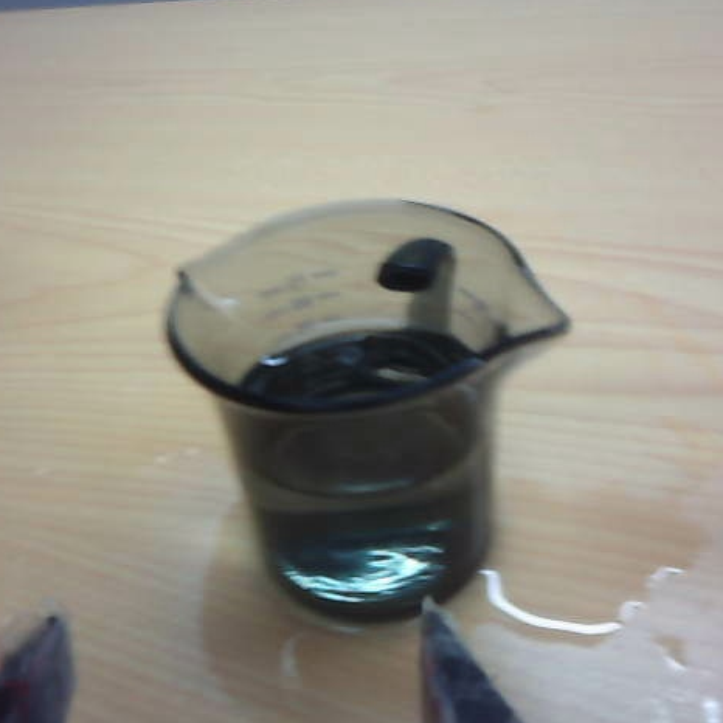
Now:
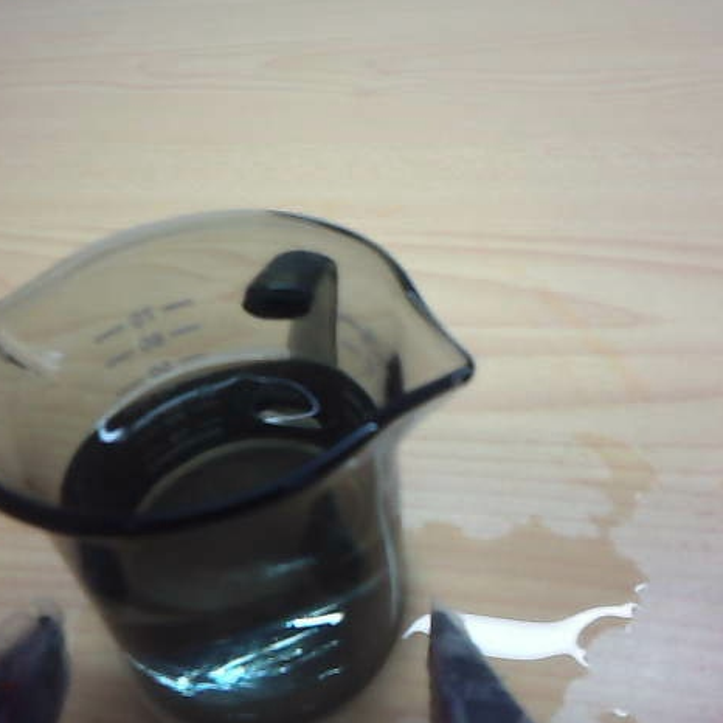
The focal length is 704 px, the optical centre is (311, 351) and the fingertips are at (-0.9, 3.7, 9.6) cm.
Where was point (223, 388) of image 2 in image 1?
[352, 345]
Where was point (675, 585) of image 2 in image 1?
out of view
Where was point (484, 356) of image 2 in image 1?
[580, 345]
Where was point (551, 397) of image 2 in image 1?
[639, 385]
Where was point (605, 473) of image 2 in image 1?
[682, 451]
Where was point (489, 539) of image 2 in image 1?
[570, 495]
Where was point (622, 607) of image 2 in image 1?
[685, 559]
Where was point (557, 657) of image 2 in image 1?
[622, 593]
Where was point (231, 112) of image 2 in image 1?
[358, 123]
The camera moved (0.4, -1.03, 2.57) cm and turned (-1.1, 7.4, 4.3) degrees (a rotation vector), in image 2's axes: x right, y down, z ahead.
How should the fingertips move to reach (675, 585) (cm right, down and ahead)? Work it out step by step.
Match in image 1: out of view, so can't triangulate
Estimated depth ≈ 12.0 cm
Right of the camera = (x - centre x) × depth / focal length = (675 - 311) × 12.0 / 704 = 6.2 cm
Down from the camera = (y - centre y) × depth / focal length = (585 - 351) × 12.0 / 704 = 4.0 cm
Offset = (right, down, depth) - fingertips = (6.2, 4.0, 12.0) - (-0.9, 3.7, 9.6) = (7.1, 0.3, 2.4) cm
Between the fingers? no
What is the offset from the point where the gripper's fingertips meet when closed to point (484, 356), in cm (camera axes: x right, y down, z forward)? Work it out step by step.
Match in image 1: (580, 345)
Lens distortion: small
Without the rotation = (580, 345) rotated by (1.1, -7.4, -4.3) degrees = (479, 316)
Shift in y = 316 - 356 = -40 px
Pixels from centre = 316 - 351 = -35 px
Depth = (focal length × move down - pixels from centre × move ahead) / shift = (704 × (-1.03) - (-35) × 2.57) / (-40) = (-725.12 - (-89.95)) / (-40) = -635.17 / (-40) = 15.9 cm
Right of the camera = (x - centre x) × depth / focal length = (484 - 311) × 15.9 / 704 = 3.9 cm
Down from the camera = (y - centre y) × depth / focal length = (356 - 351) × 15.9 / 704 = 0.1 cm
Offset = (right, down, depth) - fingertips = (3.9, 0.1, 15.9) - (-0.9, 3.7, 9.6) = (4.8, -3.6, 6.3) cm
Between the fingers? no
